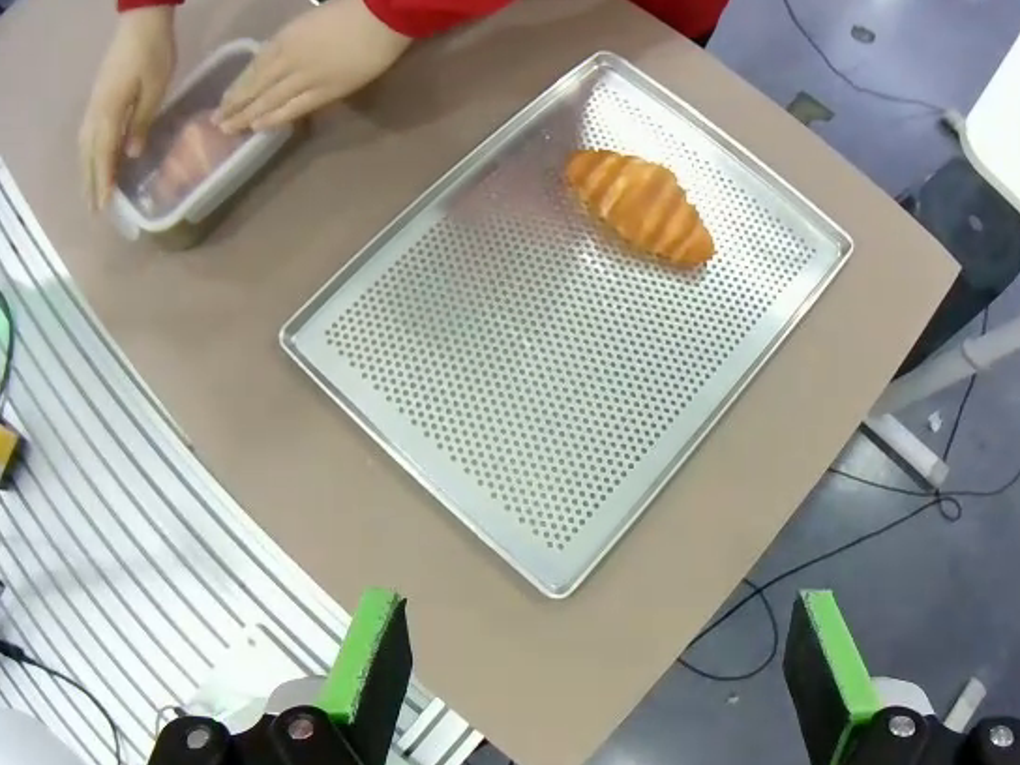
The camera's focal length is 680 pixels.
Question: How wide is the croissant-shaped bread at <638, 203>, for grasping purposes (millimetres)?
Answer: 70 millimetres

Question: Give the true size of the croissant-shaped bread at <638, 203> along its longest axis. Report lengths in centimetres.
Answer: 14.2 centimetres

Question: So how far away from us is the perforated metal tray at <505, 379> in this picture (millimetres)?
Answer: 524 millimetres

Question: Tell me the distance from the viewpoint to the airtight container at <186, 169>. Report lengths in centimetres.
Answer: 50.1 centimetres

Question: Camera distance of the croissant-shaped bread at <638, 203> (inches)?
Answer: 20.6 inches

